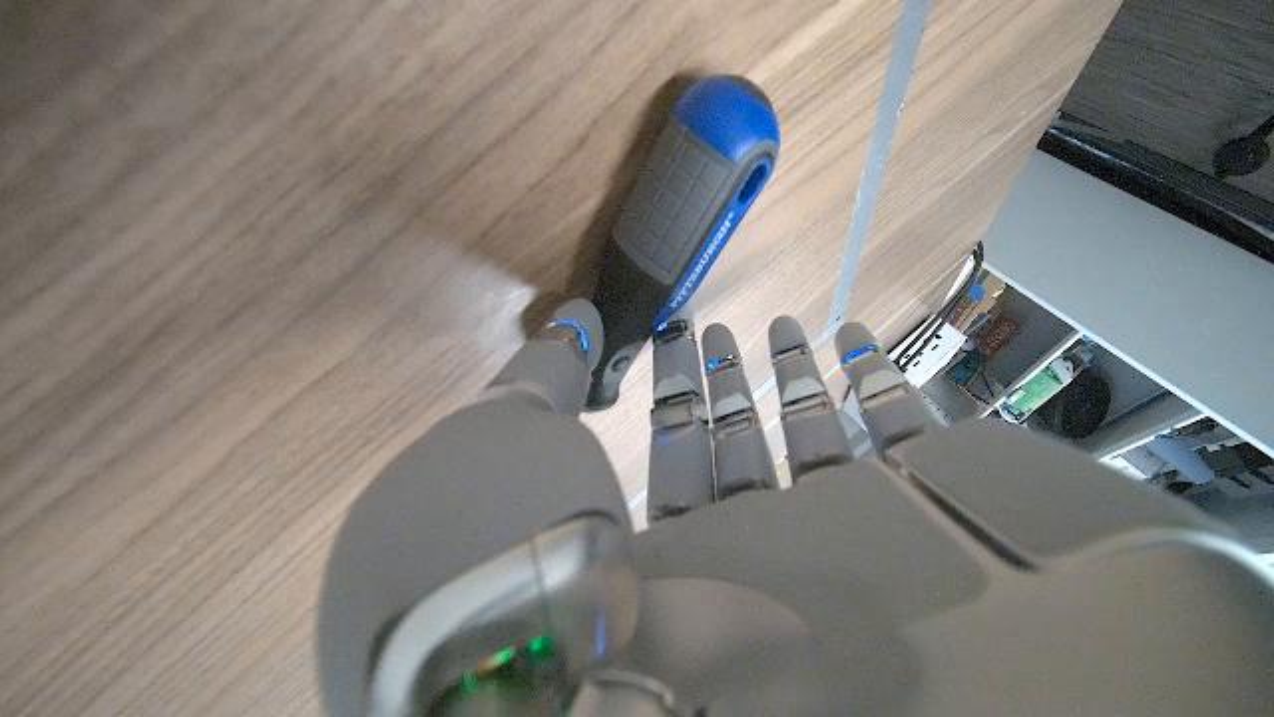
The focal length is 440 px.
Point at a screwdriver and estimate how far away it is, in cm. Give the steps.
Position in the image: (685, 200)
Edge pixels: (617, 214), (711, 264)
Size in pixels = sqrt((711 - 617)^2 + (264 - 214)^2) = 106 px
True size: about 3.2 cm
Depth = focal length * true size / size in pixels = 440 * 3.2 / 106 = 13.3 cm
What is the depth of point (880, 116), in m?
0.201
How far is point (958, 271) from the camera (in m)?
0.494
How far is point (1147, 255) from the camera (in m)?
1.230
